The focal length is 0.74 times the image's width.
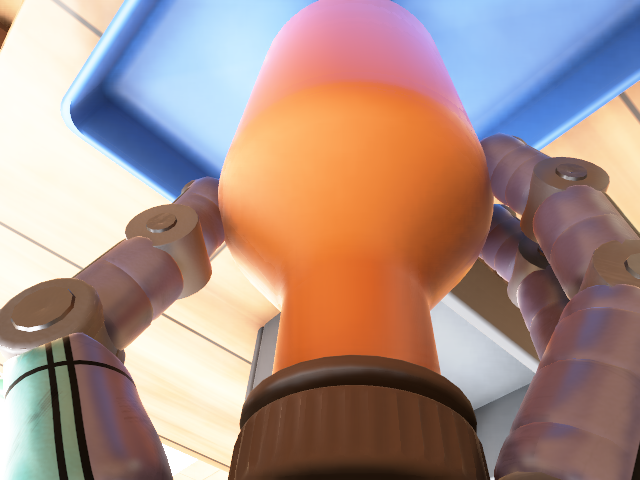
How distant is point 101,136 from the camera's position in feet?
0.578

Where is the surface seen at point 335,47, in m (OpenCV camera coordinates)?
(0.003, -0.036, 0.090)

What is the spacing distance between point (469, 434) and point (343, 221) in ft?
0.105

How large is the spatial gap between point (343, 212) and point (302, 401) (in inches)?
1.18

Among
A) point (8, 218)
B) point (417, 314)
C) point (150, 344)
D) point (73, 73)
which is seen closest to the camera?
point (417, 314)

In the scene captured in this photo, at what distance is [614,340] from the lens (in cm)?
4.7

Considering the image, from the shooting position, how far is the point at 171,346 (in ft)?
0.975

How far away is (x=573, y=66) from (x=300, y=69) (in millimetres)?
134

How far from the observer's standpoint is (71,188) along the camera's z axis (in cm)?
22.8

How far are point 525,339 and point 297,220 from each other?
0.183m

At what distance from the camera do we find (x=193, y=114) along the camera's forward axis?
0.649 feet

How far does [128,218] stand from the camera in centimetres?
23.8

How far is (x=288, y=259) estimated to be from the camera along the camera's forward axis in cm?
7.2

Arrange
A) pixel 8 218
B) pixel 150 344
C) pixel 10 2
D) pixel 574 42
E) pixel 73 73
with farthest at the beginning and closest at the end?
pixel 10 2 > pixel 150 344 > pixel 8 218 > pixel 73 73 > pixel 574 42

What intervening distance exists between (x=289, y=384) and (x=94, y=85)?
0.165 m

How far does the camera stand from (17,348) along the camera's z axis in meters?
0.060

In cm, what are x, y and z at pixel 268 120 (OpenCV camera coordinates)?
(-0.8, -1.9, 7.8)

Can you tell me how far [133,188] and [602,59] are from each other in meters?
0.198

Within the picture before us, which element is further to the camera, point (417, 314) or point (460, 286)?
point (460, 286)

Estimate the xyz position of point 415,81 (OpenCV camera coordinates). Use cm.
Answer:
(1.6, -2.7, 8.1)

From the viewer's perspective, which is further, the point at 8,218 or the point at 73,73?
the point at 8,218

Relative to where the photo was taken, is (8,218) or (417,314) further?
(8,218)

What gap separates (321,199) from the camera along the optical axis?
0.070 m
